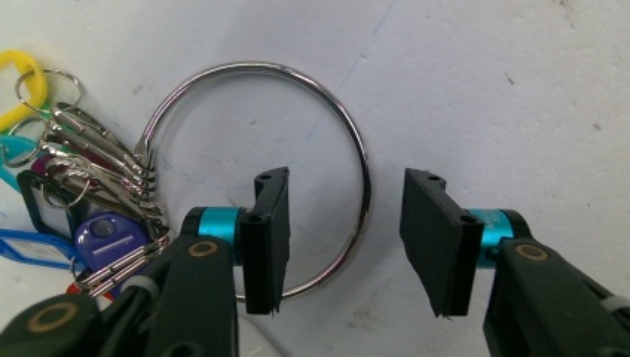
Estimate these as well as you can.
the point at (284, 17) camera distance	10.4 centimetres
nearer item, the point at (104, 128) vs the point at (280, 272)	The point at (280, 272)
dist the point at (104, 128) to the point at (164, 219)	3.9 centimetres
depth at the point at (164, 219)	12.2 centimetres
distance the point at (280, 272) to the point at (373, 170)	5.2 centimetres
direct distance the point at (427, 54)–the point at (284, 17)	4.7 centimetres
lens-to-point at (427, 54) distance	10.2 centimetres
measured depth of the point at (373, 170)	11.2 centimetres
